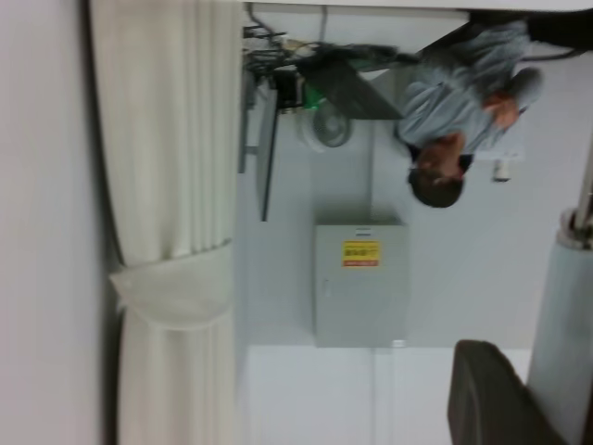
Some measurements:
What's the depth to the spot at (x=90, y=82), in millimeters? 700 millimeters
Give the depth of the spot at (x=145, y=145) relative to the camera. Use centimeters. 70.4 centimeters
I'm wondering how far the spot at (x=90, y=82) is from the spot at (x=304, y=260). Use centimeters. 249.2 centimeters
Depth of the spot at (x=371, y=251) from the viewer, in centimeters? 308.4 centimeters
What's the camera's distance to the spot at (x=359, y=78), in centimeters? 159.3 centimeters
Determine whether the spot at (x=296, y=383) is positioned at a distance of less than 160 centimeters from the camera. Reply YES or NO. NO
